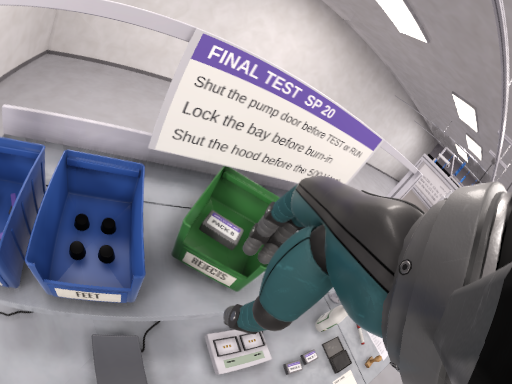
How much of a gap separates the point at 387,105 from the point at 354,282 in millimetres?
8397

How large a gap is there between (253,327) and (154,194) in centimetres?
31.9

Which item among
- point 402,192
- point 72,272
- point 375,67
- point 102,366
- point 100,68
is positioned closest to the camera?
point 72,272

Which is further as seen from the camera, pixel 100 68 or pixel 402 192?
pixel 100 68

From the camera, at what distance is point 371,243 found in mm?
61

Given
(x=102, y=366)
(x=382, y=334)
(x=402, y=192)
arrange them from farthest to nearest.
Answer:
(x=402, y=192)
(x=102, y=366)
(x=382, y=334)

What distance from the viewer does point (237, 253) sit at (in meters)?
0.37

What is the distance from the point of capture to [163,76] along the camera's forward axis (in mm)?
4020

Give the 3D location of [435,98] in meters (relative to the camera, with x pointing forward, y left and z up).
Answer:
(4.395, -4.731, 2.464)

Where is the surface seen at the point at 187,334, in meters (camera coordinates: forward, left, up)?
(0.569, 0.203, -0.422)

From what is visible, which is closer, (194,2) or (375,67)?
(194,2)

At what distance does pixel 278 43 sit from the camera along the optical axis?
4263 mm

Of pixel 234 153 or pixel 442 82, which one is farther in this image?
pixel 442 82

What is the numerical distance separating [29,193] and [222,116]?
0.28 m

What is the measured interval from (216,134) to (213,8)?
4618mm

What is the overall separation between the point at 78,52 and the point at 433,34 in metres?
6.05

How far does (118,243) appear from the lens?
10.43 inches

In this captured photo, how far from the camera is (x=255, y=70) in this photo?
267mm

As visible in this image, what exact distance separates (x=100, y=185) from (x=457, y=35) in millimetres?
3569

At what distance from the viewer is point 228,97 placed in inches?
11.16

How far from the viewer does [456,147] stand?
20.952 ft

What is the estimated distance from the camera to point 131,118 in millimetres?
2527

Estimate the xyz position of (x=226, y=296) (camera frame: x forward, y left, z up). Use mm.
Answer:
(301, 42, -148)
